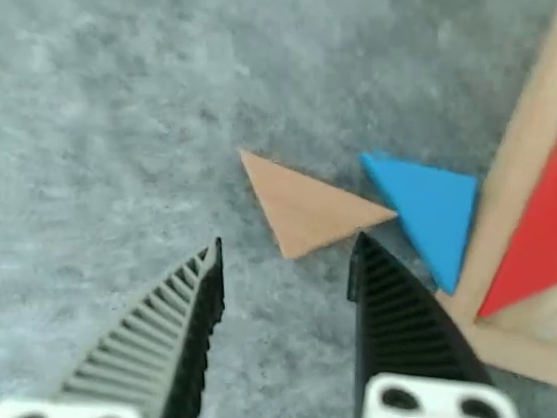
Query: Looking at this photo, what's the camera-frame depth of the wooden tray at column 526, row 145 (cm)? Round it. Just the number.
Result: 13
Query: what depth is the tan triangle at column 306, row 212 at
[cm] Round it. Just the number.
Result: 13
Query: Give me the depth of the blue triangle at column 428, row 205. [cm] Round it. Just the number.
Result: 13
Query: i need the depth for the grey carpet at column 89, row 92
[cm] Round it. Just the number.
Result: 13
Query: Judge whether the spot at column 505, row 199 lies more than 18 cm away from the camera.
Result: no
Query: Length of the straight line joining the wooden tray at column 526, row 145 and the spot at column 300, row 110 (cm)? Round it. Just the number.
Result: 6
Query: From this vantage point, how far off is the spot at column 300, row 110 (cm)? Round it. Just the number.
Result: 13
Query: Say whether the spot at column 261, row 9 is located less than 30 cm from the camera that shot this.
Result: yes
